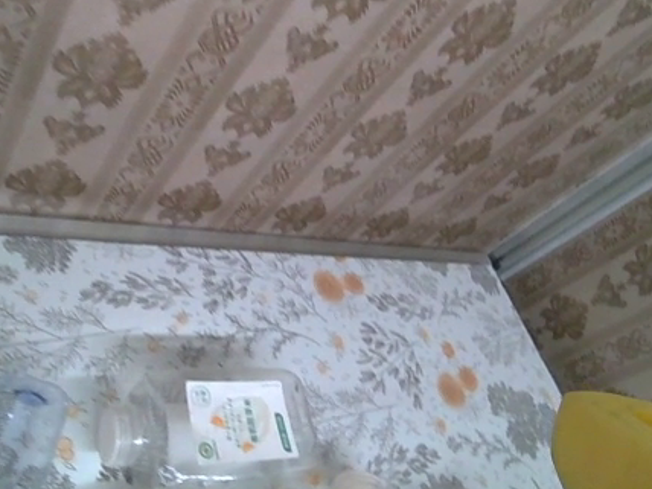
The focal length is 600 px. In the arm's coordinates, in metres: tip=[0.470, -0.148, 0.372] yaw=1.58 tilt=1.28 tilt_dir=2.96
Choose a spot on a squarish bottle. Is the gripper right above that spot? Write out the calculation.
Squarish bottle: pixel (226, 418)
Spot straight below the gripper: below the image
Offset right in the image: about 0.150 m
Offset up in the image: about 0.152 m
Image right, in the arm's axes = (cos(yaw), sin(yaw)) = (cos(1.58), sin(1.58)) = (-0.009, 1.000)
Image up, in the arm's axes = (-sin(yaw), cos(yaw)) = (-1.000, -0.009)
Move = offset right * image right + offset up * image up = 0.150 * (-0.009, 1.000) + 0.152 * (-1.000, -0.009) = (-0.153, 0.149) m
New position = tip + move = (0.470, -0.148) + (-0.153, 0.149) = (0.317, 0.001) m
Distance to move = sqrt((-0.153)^2 + 0.149^2) = 0.214 m
Lined up (within 0.02 m)? 0.214 >= 0.02, so no
